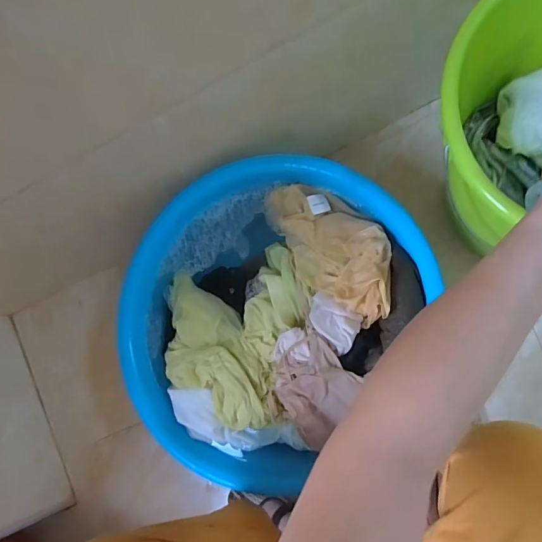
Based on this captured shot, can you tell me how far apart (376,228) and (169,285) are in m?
0.35

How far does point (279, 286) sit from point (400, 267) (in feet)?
0.60

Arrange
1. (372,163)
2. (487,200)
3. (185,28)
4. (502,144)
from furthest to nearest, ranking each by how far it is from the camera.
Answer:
(372,163) → (502,144) → (185,28) → (487,200)

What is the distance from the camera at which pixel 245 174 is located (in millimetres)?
702

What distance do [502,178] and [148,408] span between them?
63.1 cm

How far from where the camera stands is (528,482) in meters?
0.24

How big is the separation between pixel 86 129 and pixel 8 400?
1.889 ft

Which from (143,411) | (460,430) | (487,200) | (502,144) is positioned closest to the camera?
(460,430)

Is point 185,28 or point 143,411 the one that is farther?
point 143,411

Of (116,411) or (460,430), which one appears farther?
(116,411)

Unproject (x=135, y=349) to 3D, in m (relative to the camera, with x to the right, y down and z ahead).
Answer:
(-0.210, 0.132, 0.690)

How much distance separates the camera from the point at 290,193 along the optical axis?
661 millimetres

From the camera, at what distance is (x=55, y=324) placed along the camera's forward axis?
0.93m

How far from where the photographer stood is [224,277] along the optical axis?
694mm

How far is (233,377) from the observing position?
1.984ft

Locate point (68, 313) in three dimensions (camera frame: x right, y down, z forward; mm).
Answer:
(-407, 99, 926)

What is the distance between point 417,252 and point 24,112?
48.9 centimetres

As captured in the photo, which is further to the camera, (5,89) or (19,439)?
(19,439)

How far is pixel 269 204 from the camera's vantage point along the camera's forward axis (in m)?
0.68

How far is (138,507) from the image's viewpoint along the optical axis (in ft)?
2.66

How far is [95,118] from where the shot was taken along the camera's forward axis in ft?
1.85

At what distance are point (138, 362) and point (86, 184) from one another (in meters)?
0.27

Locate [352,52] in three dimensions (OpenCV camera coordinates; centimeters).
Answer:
(11.3, -27.9, 58.9)
